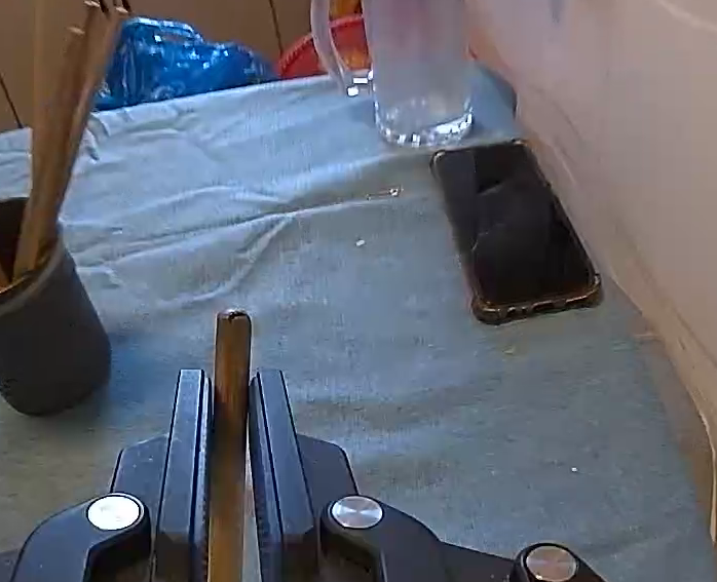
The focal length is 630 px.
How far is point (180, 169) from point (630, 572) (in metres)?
0.427

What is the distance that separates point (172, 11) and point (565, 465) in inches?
54.00

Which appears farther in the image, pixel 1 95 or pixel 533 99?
pixel 1 95

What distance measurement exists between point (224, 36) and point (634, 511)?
1394 mm

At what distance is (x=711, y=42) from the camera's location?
0.374m

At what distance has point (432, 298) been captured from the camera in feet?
1.215

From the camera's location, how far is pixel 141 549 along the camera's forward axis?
2.95 inches

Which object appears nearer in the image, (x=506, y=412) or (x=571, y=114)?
(x=506, y=412)

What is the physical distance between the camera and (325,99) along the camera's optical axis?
0.548 metres

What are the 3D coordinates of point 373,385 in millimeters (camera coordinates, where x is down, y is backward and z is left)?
(49, -329, -9)

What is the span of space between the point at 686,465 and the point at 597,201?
1.389 ft

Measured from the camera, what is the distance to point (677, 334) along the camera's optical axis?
0.509m

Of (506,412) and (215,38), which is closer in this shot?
(506,412)

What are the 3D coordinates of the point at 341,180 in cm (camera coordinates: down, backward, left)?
(-8.0, -45.5, 1.2)

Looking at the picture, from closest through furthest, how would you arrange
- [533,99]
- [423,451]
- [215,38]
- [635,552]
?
[635,552]
[423,451]
[533,99]
[215,38]

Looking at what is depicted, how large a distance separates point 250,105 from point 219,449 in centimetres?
48.7

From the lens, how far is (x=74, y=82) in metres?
0.220

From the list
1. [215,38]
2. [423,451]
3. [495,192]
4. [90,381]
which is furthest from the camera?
[215,38]

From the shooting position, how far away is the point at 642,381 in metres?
0.313

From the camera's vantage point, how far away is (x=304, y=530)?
81mm

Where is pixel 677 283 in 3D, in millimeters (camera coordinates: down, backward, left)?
(1, -499, -280)

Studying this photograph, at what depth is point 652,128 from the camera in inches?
19.33

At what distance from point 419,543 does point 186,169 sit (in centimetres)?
45.5
